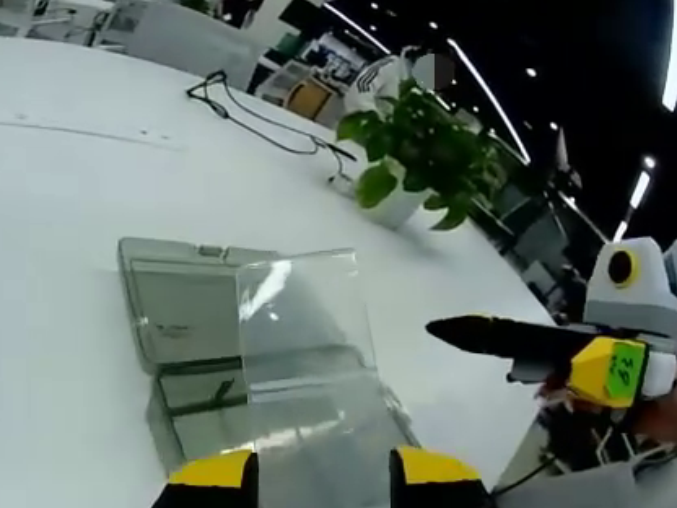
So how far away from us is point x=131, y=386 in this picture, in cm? Around 17.0 cm.
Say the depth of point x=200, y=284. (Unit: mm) It's 243 mm away.
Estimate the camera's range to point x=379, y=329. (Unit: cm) Roughly 39.5 cm from the viewpoint.
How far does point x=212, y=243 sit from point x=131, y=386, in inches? Around 7.2 in.
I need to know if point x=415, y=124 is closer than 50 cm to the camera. No.
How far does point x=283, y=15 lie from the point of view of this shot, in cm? Looks like 298.7 cm.
